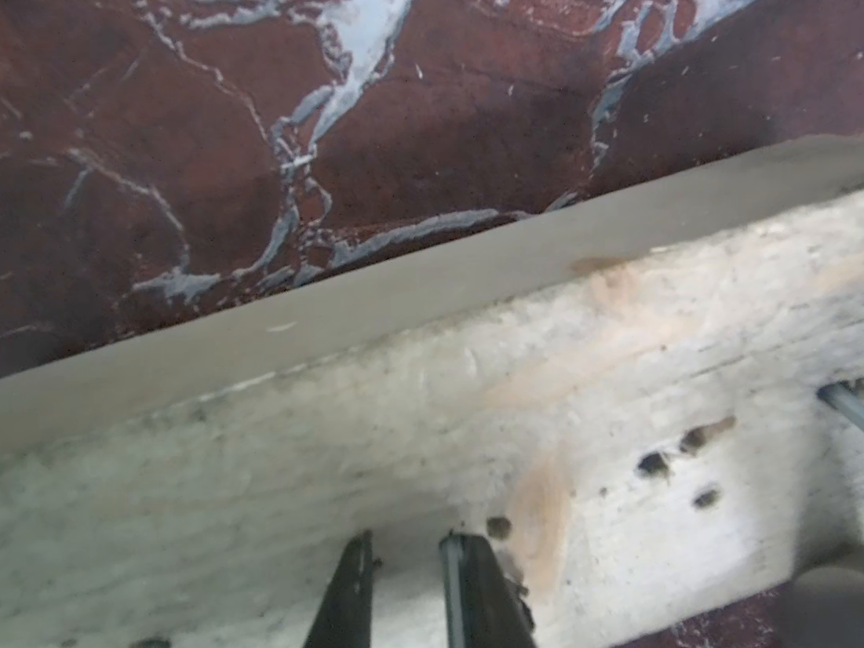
Input: From the wrist camera view, how far is the wooden block at x=565, y=375 from the fingertips, in cm? Reply in plain English.
Output: Something like 4.1 centimeters.
